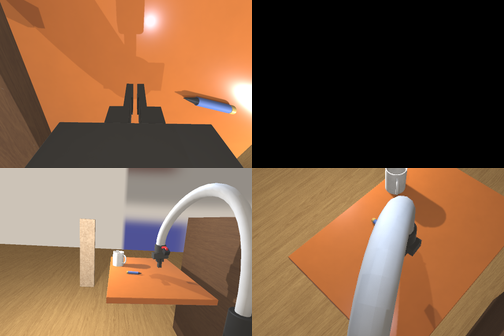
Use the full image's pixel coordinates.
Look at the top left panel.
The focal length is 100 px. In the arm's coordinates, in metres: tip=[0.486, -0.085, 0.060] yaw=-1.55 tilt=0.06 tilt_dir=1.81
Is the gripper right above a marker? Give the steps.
Marker: at (212, 105)
Going straight down, the gripper lands at: (137, 68)
Error right in the picture ≈ 0.136 m
Error up in the picture ≈ -0.060 m
Picture right, in the arm's axes = (cos(yaw), sin(yaw)) = (cos(-1.55), sin(-1.55)) = (0.021, -1.000)
Picture up, in the arm's axes = (-sin(yaw), cos(yaw)) = (1.000, 0.021)
Move = error right × picture right + error up × picture up = 0.136 × (0.021, -1.000) + (-0.060) × (1.000, 0.021) = (-0.057, -0.137) m
New position = tip + move = (0.486, -0.085) + (-0.057, -0.137) = (0.429, -0.222) m
Distance to move = √((-0.057)² + (-0.137)²) = 0.148 m
Lined up (within 0.02 m)? 0.148 ≥ 0.02, so no
